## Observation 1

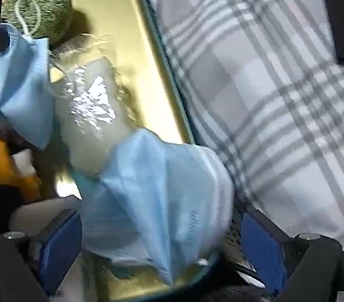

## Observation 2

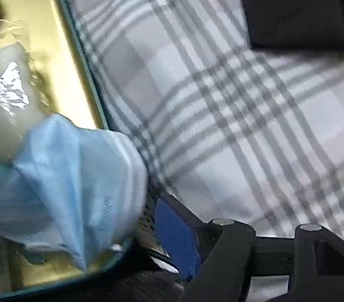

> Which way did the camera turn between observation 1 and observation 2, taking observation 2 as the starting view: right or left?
Left.
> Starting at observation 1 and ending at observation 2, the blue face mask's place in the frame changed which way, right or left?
Left.
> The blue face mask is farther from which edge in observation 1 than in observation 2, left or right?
Left.
